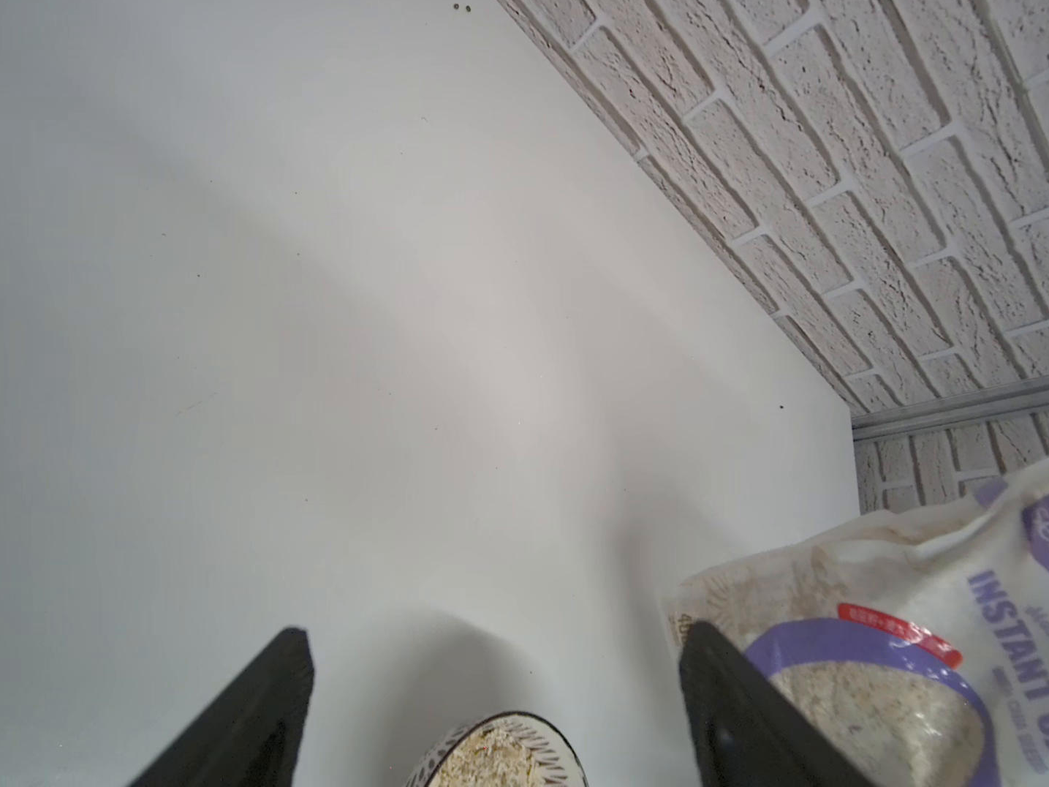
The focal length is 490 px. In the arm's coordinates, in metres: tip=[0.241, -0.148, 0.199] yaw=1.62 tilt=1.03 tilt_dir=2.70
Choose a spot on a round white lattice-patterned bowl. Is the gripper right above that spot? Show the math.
Round white lattice-patterned bowl: at (544, 745)
Spot straight below the gripper: (259, 599)
Gap right in the image ≈ 0.135 m
Gap up in the image ≈ -0.066 m
Image right, in the arm's axes = (cos(yaw), sin(yaw)) = (cos(1.62), sin(1.62)) = (-0.049, 0.999)
Image up, in the arm's axes = (-sin(yaw), cos(yaw)) = (-0.999, -0.049)
Move = gap right × image right + gap up × image up = 0.135 × (-0.049, 0.999) + (-0.066) × (-0.999, -0.049) = (0.059, 0.138) m
New position = tip + move = (0.241, -0.148) + (0.059, 0.138) = (0.300, -0.010) m
Distance to move = √(0.059² + 0.138²) = 0.150 m
Lined up (within 0.02 m)? 0.150 ≥ 0.02, so no
